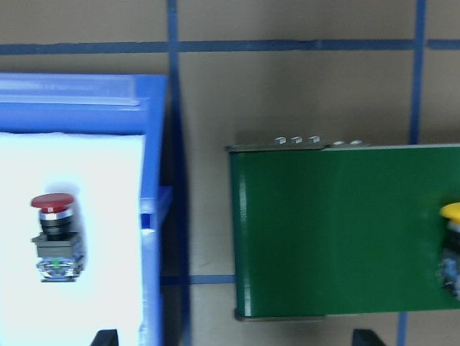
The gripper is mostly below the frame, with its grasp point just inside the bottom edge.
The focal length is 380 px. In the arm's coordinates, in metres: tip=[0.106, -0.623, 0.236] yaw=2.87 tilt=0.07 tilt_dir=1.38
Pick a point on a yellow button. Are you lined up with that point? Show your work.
Yellow button: pixel (458, 210)
Where the gripper would land: (219, 212)
Error right in the image ≈ 0.207 m
Error up in the image ≈ 0.015 m
Image right, in the arm's axes = (cos(yaw), sin(yaw)) = (cos(2.87), sin(2.87)) = (-0.963, 0.268)
Image up, in the arm's axes = (-sin(yaw), cos(yaw)) = (-0.268, -0.963)
Move = error right · image right + error up · image up = 0.207 · (-0.963, 0.268) + 0.015 · (-0.268, -0.963) = (-0.203, 0.041) m
Goal = tip + move = (0.106, -0.623) + (-0.203, 0.041) = (-0.097, -0.582) m
Length of the move = √((-0.203)² + 0.041²) = 0.207 m
Lined up (within 0.02 m)? 0.207 ≥ 0.02, so no
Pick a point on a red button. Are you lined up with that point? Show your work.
Red button: pixel (55, 202)
Where the gripper would land: (219, 212)
Error right in the image ≈ -0.157 m
Error up in the image ≈ 0.020 m
Image right, in the arm's axes = (cos(yaw), sin(yaw)) = (cos(2.87), sin(2.87)) = (-0.963, 0.268)
Image up, in the arm's axes = (-sin(yaw), cos(yaw)) = (-0.268, -0.963)
Move = error right · image right + error up · image up = -0.157 · (-0.963, 0.268) + 0.020 · (-0.268, -0.963) = (0.146, -0.061) m
Goal = tip + move = (0.106, -0.623) + (0.146, -0.061) = (0.252, -0.684) m
Length of the move = √(0.146² + (-0.061)²) = 0.158 m
Lined up (within 0.02 m)? 0.158 ≥ 0.02, so no
